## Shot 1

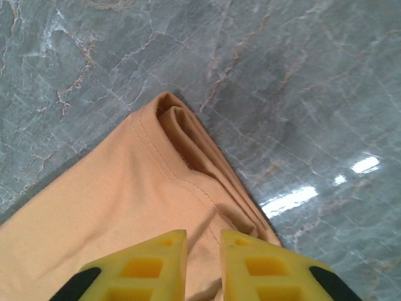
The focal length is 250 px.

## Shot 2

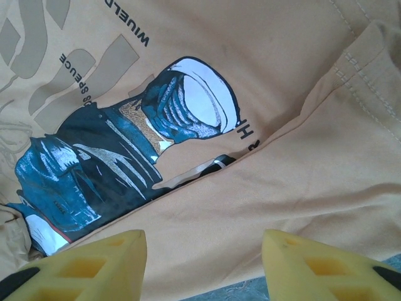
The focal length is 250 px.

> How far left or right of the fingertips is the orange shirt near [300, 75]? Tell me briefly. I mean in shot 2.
About 4.7 cm right, I think.
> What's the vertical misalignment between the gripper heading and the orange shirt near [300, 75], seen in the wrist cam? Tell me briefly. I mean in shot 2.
Around 5.2 cm up, I think.
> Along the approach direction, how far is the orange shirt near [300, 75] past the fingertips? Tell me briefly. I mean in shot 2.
Close to 5.4 cm.
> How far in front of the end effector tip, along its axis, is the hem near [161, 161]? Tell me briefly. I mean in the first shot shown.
4.5 cm.
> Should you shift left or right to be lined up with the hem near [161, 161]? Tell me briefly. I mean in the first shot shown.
Easy: left.
